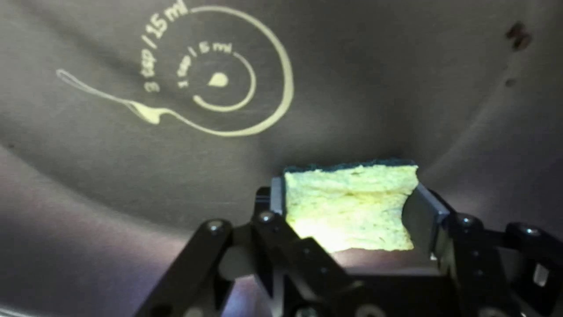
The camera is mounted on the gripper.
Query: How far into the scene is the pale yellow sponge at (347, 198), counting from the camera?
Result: 15.6 centimetres.
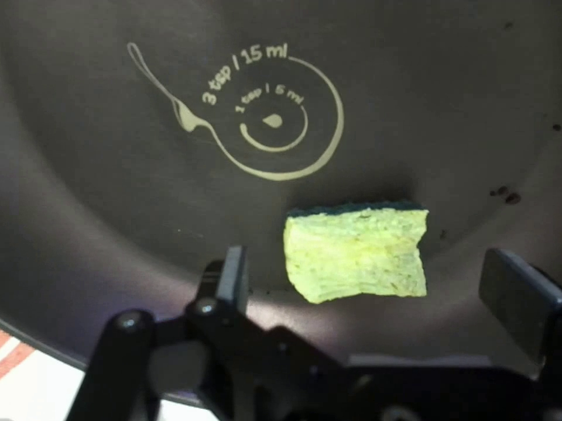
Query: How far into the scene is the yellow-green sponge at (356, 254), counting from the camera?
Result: 19.5 centimetres.
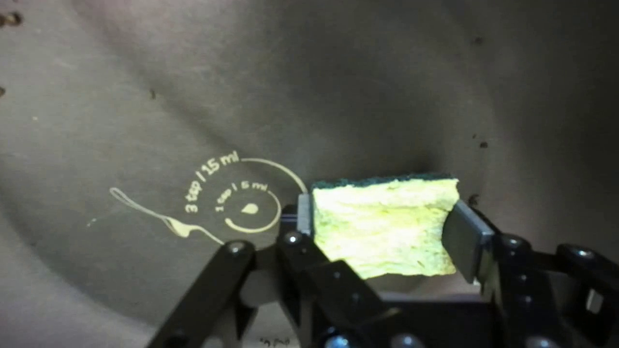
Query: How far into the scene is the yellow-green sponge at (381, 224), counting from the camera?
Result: 15.5 centimetres.
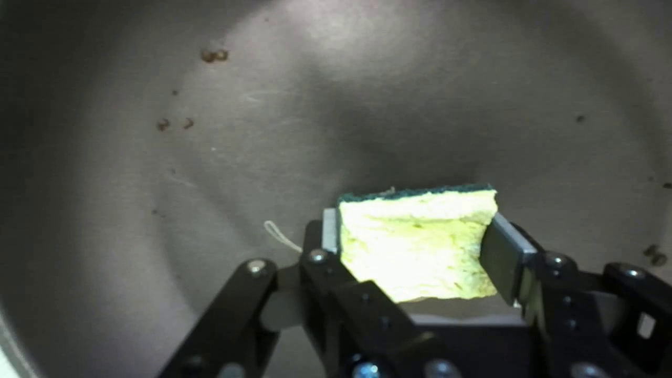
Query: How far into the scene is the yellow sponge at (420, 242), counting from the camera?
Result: 15.4 centimetres.
